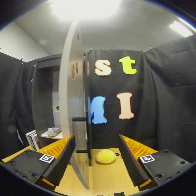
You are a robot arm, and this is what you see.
Which object has the greater depth, the yellow plush toy near (105,156) or pixel (22,90)?
Pixel (22,90)

distance camera the pale shelf near (45,134)
(Unit: centimeters)
51.2 centimeters

What distance separates pixel (134,109) from the camera in centimeters?
87.0 centimeters

